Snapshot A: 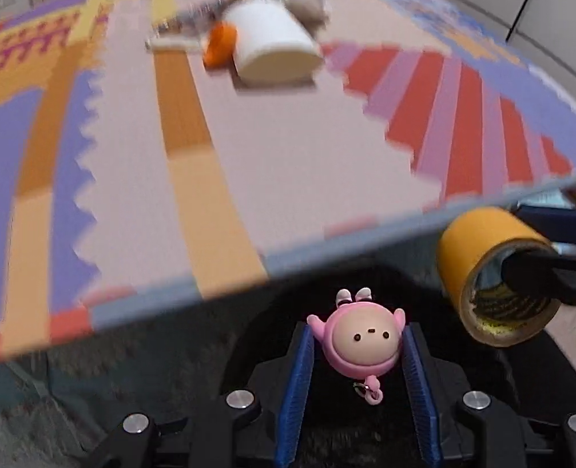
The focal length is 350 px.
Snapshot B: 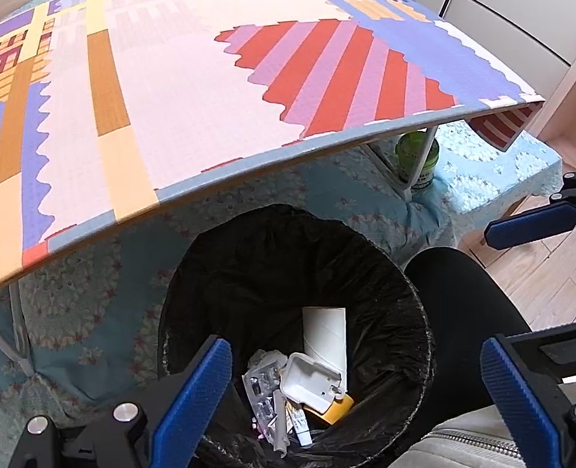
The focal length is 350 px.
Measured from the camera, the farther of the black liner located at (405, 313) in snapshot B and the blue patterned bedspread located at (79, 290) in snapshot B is the blue patterned bedspread.
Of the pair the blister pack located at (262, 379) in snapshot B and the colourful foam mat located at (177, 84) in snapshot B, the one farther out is the blister pack.
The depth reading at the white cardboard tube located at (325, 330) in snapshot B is 0.38 m.
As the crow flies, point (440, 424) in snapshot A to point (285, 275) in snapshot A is 0.08 m.
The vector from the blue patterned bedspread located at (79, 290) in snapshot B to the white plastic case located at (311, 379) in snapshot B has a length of 0.33 m.
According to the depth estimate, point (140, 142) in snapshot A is 0.17 m from the camera.
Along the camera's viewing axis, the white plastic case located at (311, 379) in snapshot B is 0.37 m out.
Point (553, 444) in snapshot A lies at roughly 0.05 m from the camera.
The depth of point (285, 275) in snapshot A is 0.13 m.
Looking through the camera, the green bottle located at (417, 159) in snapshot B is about 0.51 m away.
